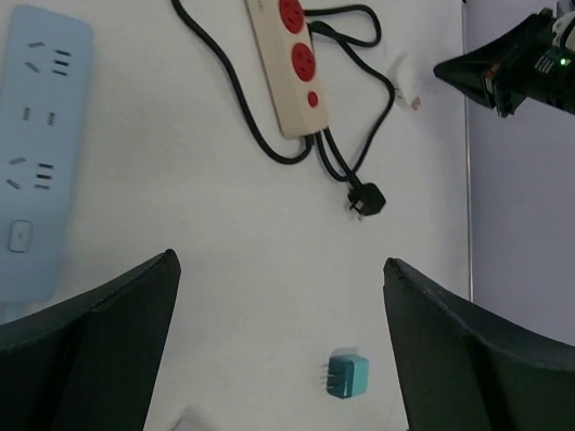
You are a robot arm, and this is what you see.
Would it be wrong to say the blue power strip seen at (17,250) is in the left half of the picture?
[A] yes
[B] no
[B]

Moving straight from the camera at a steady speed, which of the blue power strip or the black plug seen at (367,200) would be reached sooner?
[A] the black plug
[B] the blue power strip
[B]

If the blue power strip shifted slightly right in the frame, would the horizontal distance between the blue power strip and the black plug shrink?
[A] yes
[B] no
[A]

